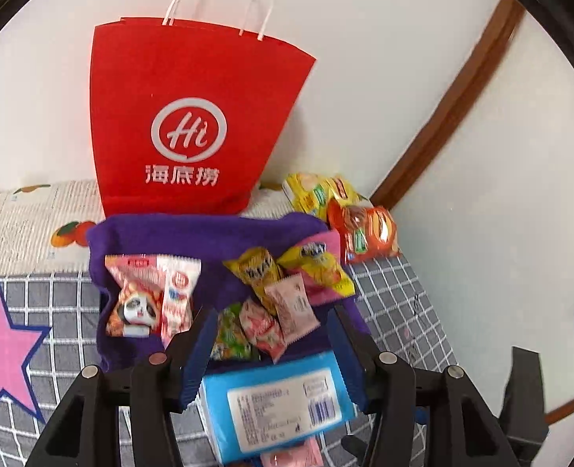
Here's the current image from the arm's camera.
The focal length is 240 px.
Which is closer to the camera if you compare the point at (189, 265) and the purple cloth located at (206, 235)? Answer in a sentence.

Between the point at (189, 265) and the purple cloth located at (206, 235), the one that comes first in depth is the point at (189, 265).

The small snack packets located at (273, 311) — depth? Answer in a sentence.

Along the camera's viewing axis, the small snack packets located at (273, 311) is 29.7 cm out.

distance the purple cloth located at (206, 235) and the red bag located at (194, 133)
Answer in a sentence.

Measured in 3D, the distance from the purple cloth located at (206, 235) to the red bag located at (194, 133) is 14.5 cm.

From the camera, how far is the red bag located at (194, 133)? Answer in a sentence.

The depth of the red bag located at (194, 133) is 23.6 cm.

